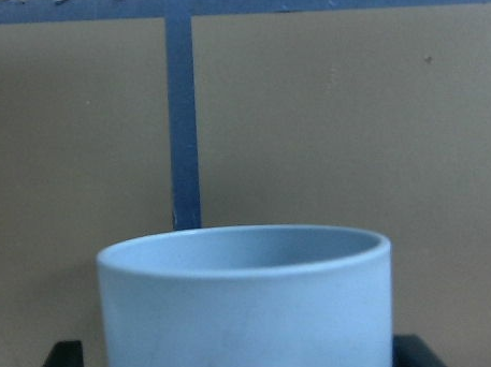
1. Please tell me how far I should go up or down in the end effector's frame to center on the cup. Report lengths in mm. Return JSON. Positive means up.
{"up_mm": 24}
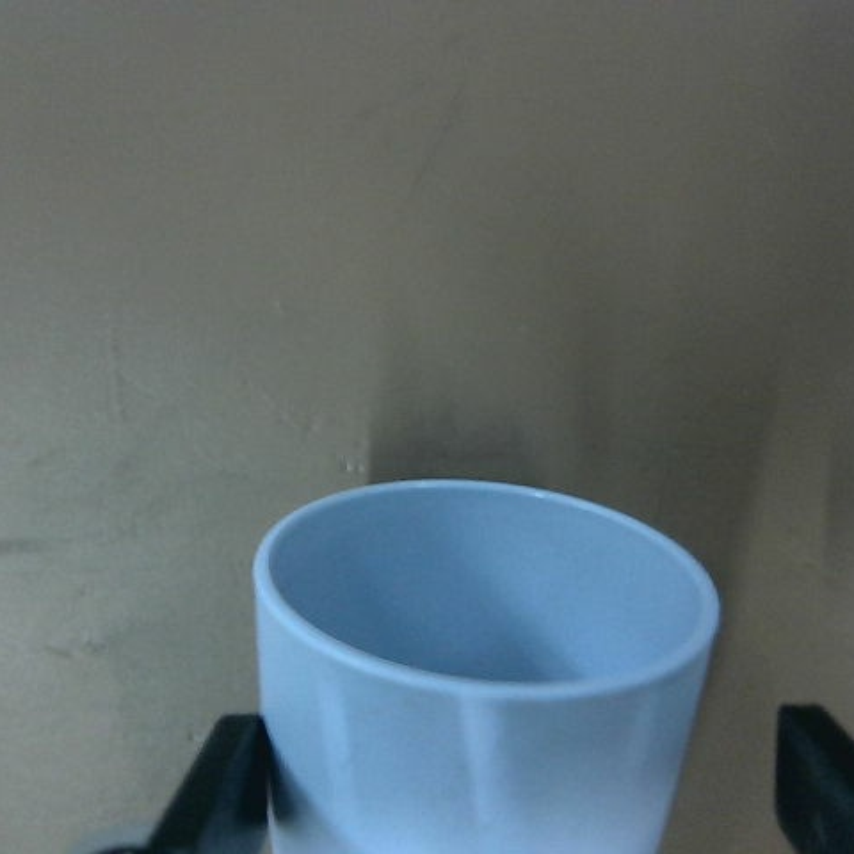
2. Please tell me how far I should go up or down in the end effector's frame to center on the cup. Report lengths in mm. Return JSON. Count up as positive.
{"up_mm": 9}
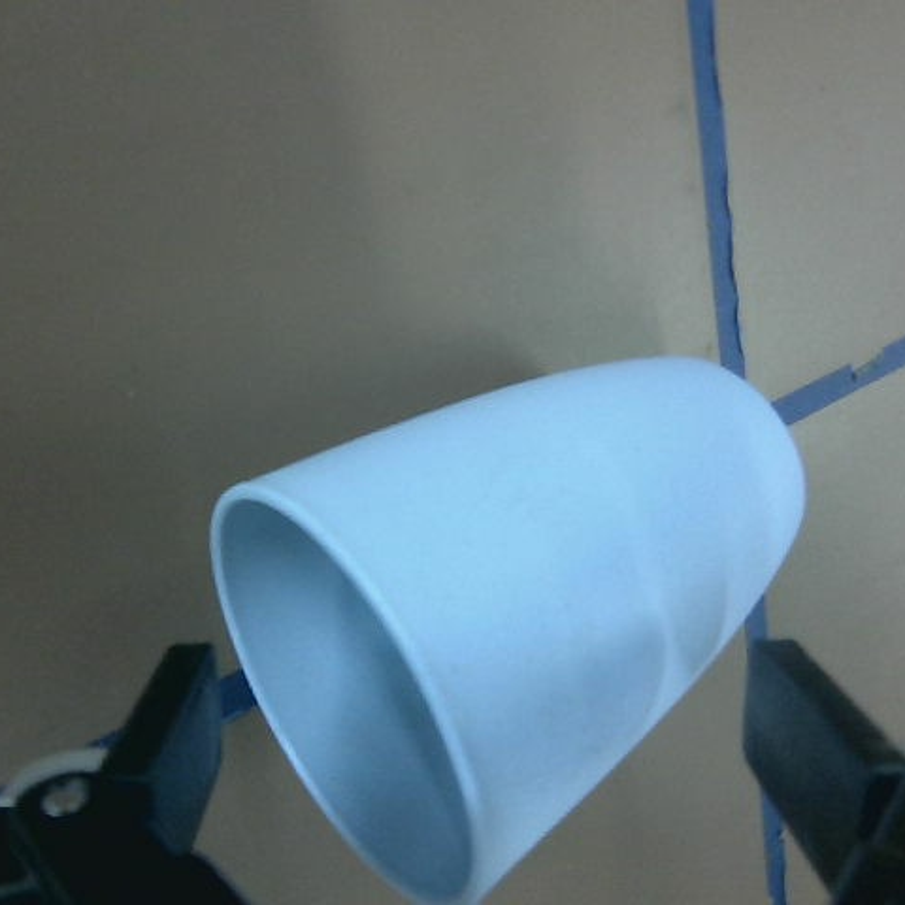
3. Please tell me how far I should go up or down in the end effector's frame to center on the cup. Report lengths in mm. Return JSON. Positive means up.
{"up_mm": 25}
